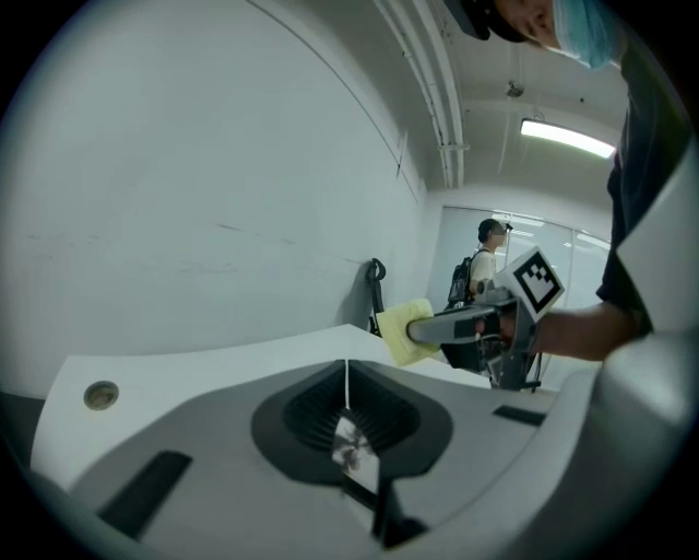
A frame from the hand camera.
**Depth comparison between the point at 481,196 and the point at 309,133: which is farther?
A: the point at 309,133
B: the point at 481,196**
B

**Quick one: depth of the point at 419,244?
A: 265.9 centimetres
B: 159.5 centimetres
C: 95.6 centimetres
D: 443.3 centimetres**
A

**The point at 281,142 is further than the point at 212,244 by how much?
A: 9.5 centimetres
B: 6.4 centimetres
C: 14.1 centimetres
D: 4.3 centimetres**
A

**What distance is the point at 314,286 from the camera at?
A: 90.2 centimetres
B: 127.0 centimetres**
A

